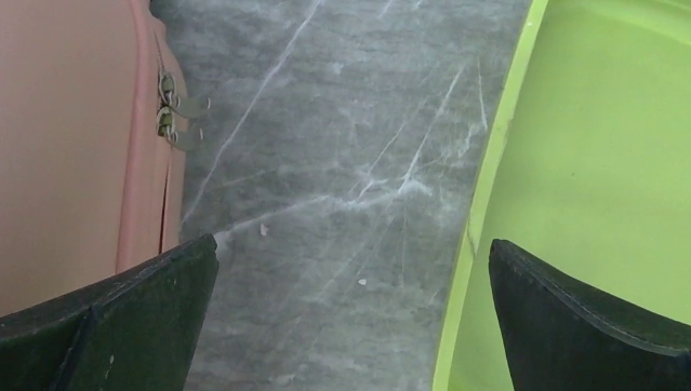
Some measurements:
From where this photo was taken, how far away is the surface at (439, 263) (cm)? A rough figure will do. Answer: 33 cm
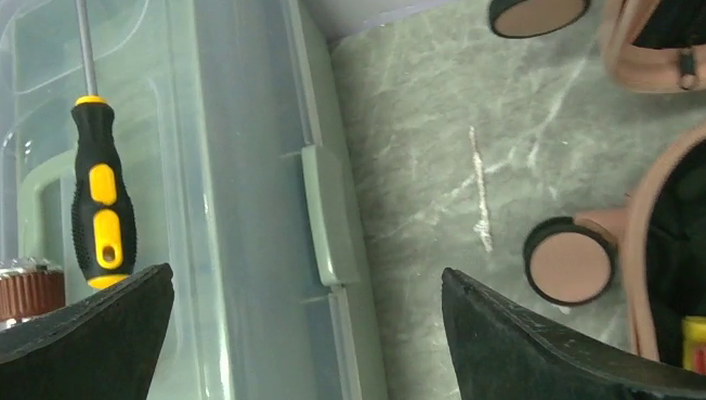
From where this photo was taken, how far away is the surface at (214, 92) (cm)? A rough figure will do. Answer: 25 cm
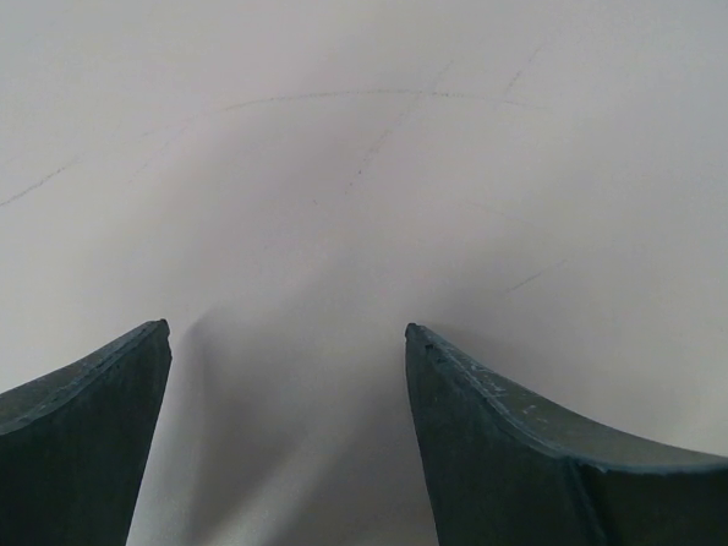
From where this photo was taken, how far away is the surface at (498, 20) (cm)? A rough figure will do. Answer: 20 cm
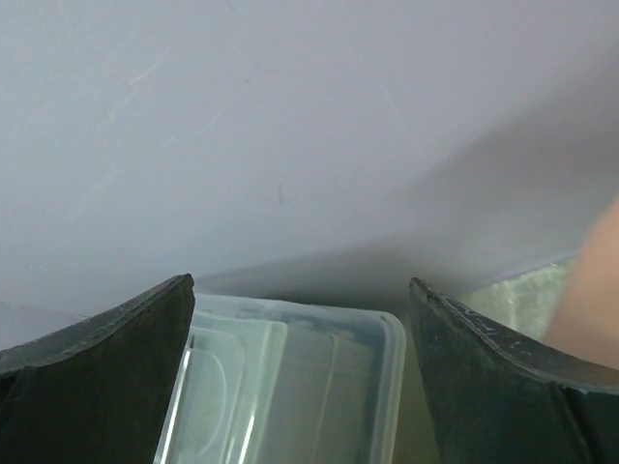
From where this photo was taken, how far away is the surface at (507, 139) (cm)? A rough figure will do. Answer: 23 cm
